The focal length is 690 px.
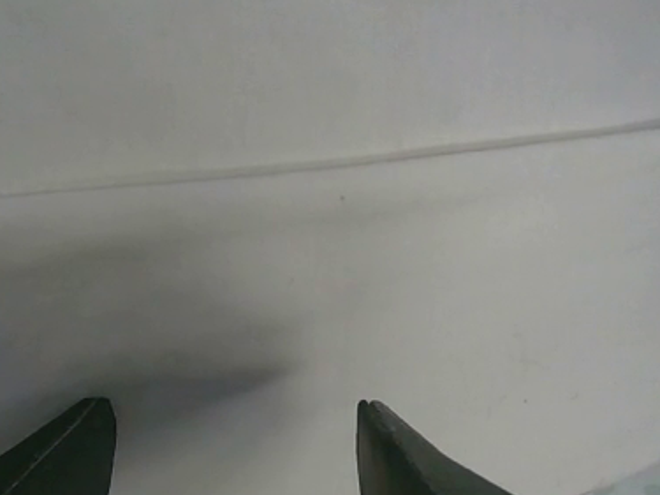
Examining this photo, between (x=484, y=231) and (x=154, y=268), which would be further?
(x=484, y=231)

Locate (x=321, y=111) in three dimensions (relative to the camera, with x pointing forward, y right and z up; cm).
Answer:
(15.1, -0.2, 2.9)

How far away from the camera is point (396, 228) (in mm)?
171

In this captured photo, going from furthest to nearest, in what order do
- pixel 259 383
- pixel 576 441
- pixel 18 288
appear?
pixel 576 441 > pixel 259 383 > pixel 18 288

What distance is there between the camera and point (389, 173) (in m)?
0.17

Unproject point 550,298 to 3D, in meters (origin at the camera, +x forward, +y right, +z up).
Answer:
(0.208, 0.064, -0.015)

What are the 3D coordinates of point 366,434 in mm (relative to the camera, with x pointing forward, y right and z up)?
(130, 7, -36)

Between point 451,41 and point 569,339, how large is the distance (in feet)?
0.34

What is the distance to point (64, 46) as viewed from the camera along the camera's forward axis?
12.1 centimetres

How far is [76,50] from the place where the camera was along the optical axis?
122 millimetres

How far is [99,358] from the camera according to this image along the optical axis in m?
0.14

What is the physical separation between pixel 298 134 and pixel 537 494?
0.525 feet

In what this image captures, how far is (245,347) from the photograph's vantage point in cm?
15.9

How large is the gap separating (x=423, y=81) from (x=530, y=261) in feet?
0.21

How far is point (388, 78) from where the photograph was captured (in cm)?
15.7

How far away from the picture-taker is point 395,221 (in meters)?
0.17

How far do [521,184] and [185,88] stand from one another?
95 mm

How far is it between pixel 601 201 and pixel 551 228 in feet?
0.06

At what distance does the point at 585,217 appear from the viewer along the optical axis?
203 millimetres

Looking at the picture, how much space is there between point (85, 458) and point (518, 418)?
0.14 metres

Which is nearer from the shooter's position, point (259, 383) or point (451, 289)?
point (259, 383)

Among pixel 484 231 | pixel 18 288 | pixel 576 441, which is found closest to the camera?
pixel 18 288

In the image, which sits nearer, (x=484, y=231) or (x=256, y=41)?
(x=256, y=41)
